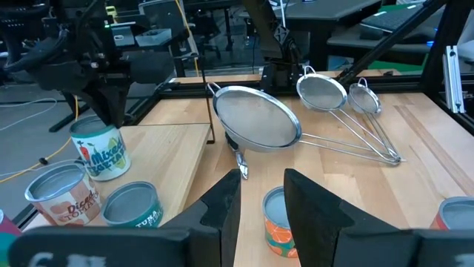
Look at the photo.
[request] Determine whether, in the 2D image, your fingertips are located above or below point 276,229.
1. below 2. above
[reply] 2.
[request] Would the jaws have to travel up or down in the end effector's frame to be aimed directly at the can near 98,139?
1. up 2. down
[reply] 2.
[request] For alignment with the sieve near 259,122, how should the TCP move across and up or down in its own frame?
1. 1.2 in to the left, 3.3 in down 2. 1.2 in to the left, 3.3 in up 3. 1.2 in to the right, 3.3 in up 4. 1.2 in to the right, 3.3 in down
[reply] 4.
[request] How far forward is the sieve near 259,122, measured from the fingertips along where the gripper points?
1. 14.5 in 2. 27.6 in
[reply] 1.
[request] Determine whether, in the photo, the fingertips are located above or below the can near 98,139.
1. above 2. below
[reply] 2.
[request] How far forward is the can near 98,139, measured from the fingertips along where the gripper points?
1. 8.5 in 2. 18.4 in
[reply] 1.
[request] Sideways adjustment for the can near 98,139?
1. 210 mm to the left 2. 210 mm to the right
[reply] 1.
